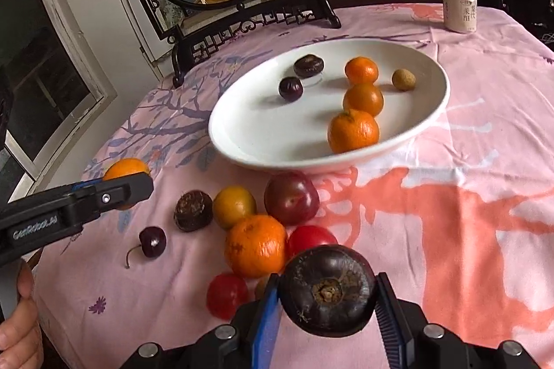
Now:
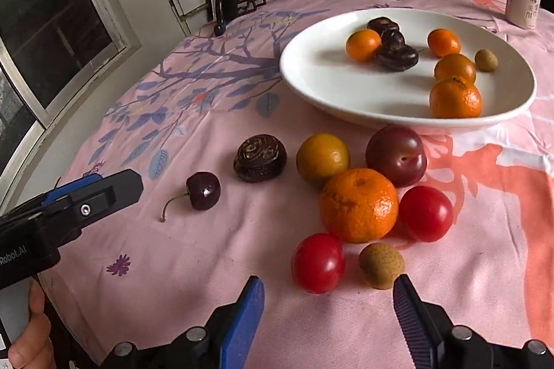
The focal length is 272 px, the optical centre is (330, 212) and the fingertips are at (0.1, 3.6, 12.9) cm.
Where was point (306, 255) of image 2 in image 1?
[213, 290]
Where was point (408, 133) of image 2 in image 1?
[297, 177]
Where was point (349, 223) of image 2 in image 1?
[240, 263]
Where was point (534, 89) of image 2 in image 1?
[444, 100]
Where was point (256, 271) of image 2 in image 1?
[189, 305]
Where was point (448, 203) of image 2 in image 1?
[331, 236]
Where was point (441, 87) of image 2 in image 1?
[333, 123]
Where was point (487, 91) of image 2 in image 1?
[401, 112]
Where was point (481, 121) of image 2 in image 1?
[378, 148]
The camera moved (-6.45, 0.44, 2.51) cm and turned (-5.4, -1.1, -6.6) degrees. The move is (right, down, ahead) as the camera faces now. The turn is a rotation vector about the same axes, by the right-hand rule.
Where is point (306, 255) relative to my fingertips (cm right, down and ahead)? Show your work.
In image 1: (213, 290)
Lens distortion: too large to triangulate
Depth by eye: about 13.8 cm
Right of the camera = (x - centre x) * depth / focal length = (306 - 330) * 13.8 / 272 = -1.2 cm
Down from the camera = (y - centre y) * depth / focal length = (255 - 212) * 13.8 / 272 = 2.2 cm
Offset = (right, down, depth) - fingertips = (-1.2, 2.2, 13.8) - (0.1, 3.6, 12.9) = (-1.3, -1.4, 0.9) cm
If I closed now, would that point be between the fingertips? maybe
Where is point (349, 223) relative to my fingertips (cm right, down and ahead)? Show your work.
In image 1: (240, 263)
Lens distortion: small
Without the rotation = (240, 263) rotated by (5.4, 1.1, 6.6) degrees = (243, 227)
Disparity in x = 243 - 349 = -106 px
Pixels from centre = 243 - 330 = -87 px
Depth = (focal length * move right - pixels from centre * move ahead) / disparity = (272 * (-6.45) - (-87) * 2.51) / (-106) = (-1754.4 - (-218.37)) / (-106) = -1536.03 / (-106) = 14.5 cm
Right of the camera = (x - centre x) * depth / focal length = (349 - 330) * 14.5 / 272 = 1.0 cm
Down from the camera = (y - centre y) * depth / focal length = (223 - 212) * 14.5 / 272 = 0.6 cm
Offset = (right, down, depth) - fingertips = (1.0, 0.6, 14.5) - (0.1, 3.6, 12.9) = (0.9, -3.0, 1.6) cm
If I closed now, would that point be between the fingertips? no
